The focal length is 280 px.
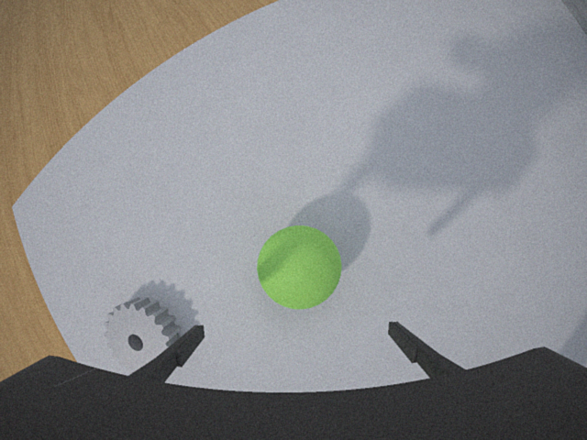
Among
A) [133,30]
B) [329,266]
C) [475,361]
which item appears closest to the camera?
[329,266]

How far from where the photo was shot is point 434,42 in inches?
7.46

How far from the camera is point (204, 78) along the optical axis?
0.623 ft

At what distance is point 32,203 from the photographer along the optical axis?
0.622 feet

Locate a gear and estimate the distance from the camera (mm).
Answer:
[145, 326], 164 mm

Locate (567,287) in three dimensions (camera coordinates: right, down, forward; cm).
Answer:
(27.7, 6.8, 18.4)

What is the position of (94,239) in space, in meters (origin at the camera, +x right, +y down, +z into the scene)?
(-0.160, 0.016, 0.188)

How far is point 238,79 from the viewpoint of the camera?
0.622ft

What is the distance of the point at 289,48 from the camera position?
0.190 metres

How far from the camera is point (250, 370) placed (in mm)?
185

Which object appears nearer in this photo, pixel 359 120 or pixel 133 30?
pixel 359 120

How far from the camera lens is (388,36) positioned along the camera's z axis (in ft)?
0.622

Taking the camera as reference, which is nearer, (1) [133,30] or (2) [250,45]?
(2) [250,45]

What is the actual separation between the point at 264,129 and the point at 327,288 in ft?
0.376

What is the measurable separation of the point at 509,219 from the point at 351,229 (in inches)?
5.49

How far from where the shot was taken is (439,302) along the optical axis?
0.607 ft

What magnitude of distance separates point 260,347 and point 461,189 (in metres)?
0.189

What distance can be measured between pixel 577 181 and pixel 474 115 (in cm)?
15.4

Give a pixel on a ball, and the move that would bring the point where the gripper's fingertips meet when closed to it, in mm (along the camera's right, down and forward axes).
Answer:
(299, 267), offset (2, -28, 17)
